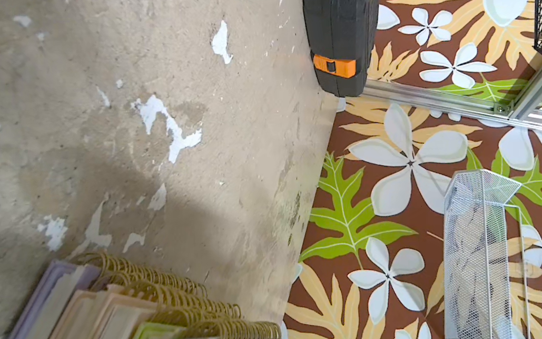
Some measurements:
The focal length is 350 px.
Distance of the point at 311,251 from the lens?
76.7 centimeters

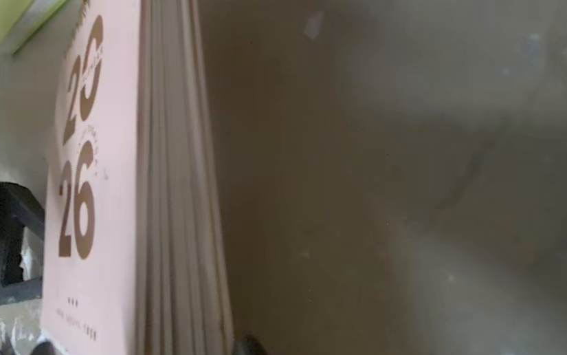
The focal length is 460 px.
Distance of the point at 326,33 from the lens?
15.2 centimeters

